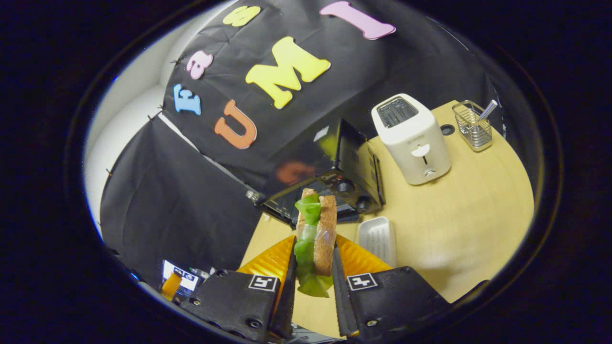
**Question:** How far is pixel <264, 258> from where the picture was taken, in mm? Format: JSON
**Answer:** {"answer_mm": 92}

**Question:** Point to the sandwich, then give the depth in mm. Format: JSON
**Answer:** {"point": [315, 238], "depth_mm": 107}

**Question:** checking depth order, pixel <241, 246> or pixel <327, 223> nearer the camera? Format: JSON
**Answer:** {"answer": "pixel <327, 223>"}

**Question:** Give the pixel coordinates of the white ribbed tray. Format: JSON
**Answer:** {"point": [377, 238]}

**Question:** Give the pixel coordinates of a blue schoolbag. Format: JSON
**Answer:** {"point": null}

